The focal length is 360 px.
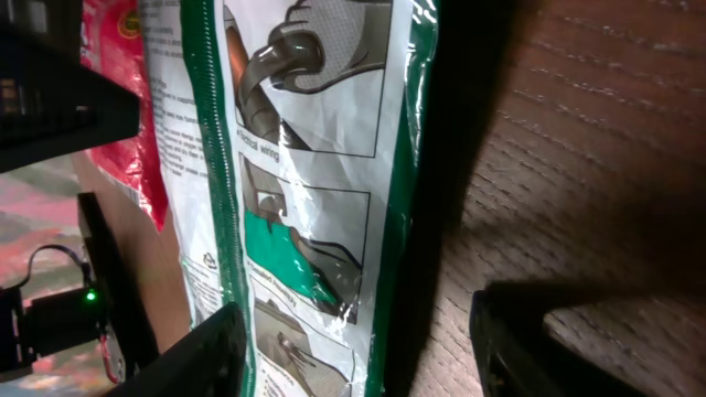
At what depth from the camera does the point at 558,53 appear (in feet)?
0.25

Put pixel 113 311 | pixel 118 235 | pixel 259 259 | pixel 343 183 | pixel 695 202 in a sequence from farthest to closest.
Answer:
1. pixel 118 235
2. pixel 113 311
3. pixel 259 259
4. pixel 343 183
5. pixel 695 202

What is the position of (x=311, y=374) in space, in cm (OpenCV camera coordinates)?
(-1.3, 6.2, 12.4)

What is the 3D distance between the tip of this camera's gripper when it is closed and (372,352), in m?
0.01

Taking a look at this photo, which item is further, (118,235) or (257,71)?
(118,235)

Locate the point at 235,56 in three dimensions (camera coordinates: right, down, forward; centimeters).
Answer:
(-3.1, -3.8, 9.7)

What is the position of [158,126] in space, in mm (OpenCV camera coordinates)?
(-82, -30, 153)

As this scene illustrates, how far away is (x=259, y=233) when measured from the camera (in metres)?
0.12

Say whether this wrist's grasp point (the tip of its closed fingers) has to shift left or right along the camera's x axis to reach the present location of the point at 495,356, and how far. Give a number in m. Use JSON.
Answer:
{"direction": "right", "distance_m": 0.035}

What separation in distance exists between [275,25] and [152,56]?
81mm

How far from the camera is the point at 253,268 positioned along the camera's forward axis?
0.13 metres

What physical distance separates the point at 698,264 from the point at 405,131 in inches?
2.35

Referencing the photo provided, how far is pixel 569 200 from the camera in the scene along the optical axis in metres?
0.08

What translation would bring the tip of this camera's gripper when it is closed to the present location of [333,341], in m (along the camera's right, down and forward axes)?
(-0.005, 0.009, 0.013)

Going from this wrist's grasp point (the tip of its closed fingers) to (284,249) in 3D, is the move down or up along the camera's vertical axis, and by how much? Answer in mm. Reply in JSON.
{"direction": "up", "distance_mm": 19}

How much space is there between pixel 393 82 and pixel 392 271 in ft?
0.16

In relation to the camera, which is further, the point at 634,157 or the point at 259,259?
the point at 259,259

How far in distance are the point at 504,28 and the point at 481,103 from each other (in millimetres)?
17

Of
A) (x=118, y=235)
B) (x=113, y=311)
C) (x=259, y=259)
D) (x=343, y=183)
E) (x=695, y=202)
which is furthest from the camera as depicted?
(x=118, y=235)

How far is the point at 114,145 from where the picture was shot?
0.23 m

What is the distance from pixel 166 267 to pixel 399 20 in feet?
1.00

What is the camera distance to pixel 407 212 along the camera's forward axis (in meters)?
0.09

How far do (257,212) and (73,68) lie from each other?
8.9 cm

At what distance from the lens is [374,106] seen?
0.263 ft

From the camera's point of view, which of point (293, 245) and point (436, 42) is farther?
point (293, 245)

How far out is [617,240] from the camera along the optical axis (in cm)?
7.2

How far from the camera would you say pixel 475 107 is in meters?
0.09
